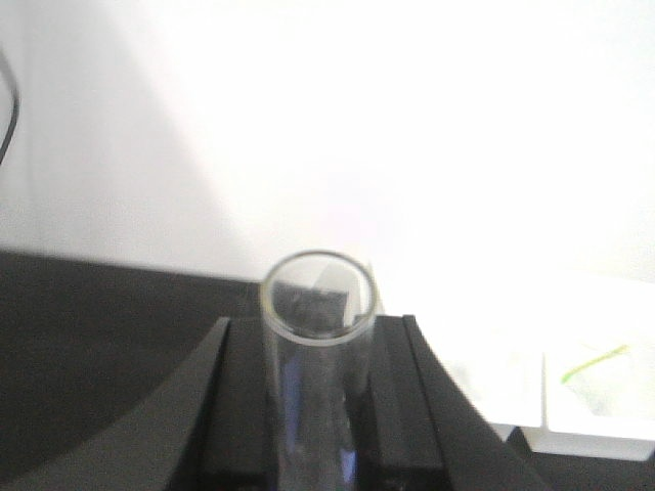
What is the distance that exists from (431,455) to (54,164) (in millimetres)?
704

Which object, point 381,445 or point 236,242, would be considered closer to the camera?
point 381,445

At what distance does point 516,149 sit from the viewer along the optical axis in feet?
2.23

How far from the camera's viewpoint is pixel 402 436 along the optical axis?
0.257 ft

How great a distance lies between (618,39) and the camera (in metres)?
0.62

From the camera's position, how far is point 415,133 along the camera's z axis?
0.67 metres

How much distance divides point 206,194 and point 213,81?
0.15 m

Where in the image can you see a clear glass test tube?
[318, 307]

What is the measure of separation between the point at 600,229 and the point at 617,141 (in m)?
0.13

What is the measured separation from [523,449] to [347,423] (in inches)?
21.03

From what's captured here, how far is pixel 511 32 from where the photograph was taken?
618 mm

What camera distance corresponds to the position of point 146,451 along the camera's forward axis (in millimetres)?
69

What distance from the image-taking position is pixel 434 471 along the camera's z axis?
72 mm

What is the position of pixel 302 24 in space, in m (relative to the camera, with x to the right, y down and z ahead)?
(-0.017, -0.241, 0.609)

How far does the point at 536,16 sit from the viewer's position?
61.2cm

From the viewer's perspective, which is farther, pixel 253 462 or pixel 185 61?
pixel 185 61

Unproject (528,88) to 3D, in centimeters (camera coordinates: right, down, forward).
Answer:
(26.9, -17.3, 64.7)
